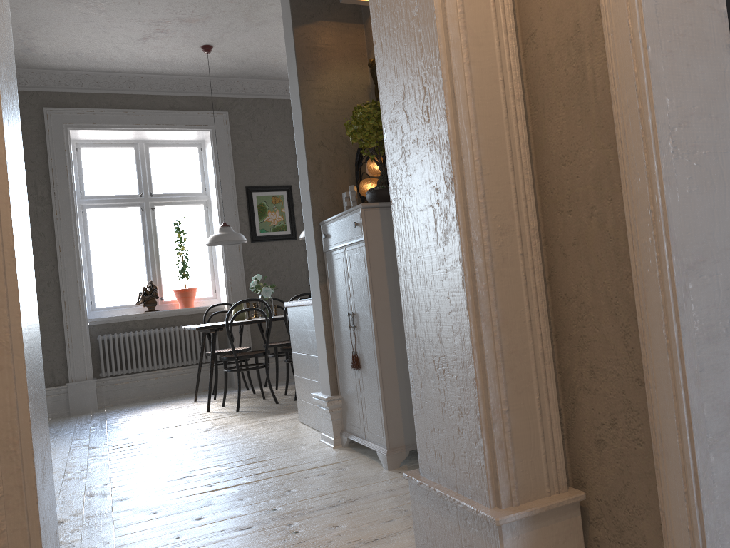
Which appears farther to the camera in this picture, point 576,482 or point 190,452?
point 190,452

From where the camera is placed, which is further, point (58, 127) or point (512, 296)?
point (58, 127)

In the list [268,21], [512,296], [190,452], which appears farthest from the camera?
[268,21]

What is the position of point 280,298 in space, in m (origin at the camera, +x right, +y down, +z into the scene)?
(-1.24, 0.27, 6.98)

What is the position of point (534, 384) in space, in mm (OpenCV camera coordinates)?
(350, 271, 1556)

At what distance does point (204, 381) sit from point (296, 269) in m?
1.56

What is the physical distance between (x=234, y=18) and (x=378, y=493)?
4313 millimetres

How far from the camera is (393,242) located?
3142 millimetres

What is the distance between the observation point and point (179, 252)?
680cm

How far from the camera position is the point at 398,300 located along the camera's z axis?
313 cm

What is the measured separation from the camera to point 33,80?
6.08 metres

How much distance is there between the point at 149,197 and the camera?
6832 millimetres

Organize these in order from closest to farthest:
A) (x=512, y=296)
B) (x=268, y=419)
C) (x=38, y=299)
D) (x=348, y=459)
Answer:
1. (x=512, y=296)
2. (x=348, y=459)
3. (x=268, y=419)
4. (x=38, y=299)

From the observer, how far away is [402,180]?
5.85 feet

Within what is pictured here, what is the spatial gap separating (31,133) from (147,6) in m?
2.02

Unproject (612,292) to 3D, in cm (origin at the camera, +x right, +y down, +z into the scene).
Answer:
(50, 4, 144)

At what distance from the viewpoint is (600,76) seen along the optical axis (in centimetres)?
141

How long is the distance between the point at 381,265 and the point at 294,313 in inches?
55.6

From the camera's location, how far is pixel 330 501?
8.70 feet

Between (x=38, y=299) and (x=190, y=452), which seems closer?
(x=190, y=452)

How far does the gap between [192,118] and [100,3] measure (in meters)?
1.87

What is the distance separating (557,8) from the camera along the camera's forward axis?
4.99 feet

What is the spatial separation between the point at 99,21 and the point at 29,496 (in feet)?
16.6
